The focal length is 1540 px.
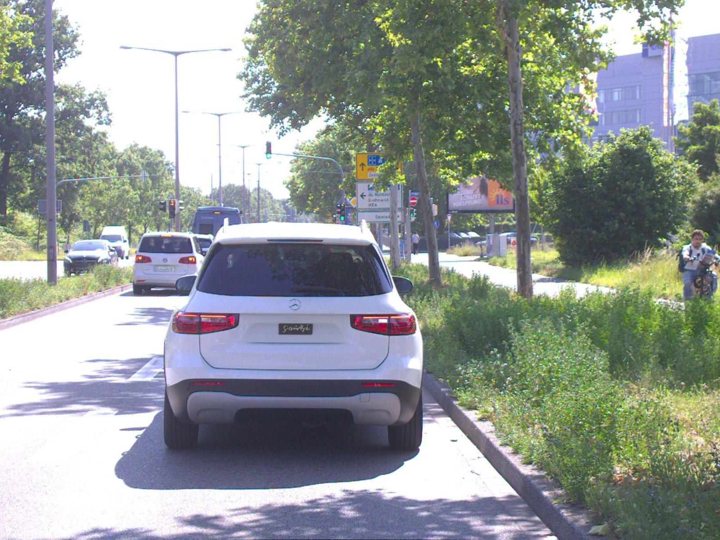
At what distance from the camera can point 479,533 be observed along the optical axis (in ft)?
26.7

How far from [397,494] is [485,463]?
4.94 feet

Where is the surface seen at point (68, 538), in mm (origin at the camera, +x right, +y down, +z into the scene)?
(-1484, 1358, 7831)

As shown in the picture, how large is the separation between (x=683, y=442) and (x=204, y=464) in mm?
3259

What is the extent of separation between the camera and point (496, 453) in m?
10.9

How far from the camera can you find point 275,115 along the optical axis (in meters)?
65.3

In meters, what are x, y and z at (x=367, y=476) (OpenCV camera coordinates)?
(0.05, 1.34, 10.05)

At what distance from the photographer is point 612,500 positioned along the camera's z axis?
7.94 meters

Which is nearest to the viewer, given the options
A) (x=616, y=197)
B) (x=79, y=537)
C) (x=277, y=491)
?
(x=79, y=537)

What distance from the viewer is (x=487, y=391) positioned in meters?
13.0

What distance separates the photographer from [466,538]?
7892 mm

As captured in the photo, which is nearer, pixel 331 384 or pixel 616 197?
pixel 331 384

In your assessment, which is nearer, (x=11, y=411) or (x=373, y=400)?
(x=373, y=400)

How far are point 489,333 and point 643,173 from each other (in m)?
39.0

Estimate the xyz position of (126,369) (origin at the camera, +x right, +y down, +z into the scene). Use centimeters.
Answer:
(-270, 114, 1776)

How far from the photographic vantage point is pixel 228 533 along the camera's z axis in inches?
314

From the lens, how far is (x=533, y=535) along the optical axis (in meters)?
8.05

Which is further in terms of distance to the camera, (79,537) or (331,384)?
(331,384)

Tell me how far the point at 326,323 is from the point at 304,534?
244cm

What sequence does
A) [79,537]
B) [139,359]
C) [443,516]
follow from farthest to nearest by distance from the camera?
[139,359] > [443,516] > [79,537]

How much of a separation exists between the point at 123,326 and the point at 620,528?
19.0 meters

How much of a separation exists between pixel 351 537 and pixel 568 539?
43.5 inches

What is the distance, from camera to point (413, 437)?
422 inches
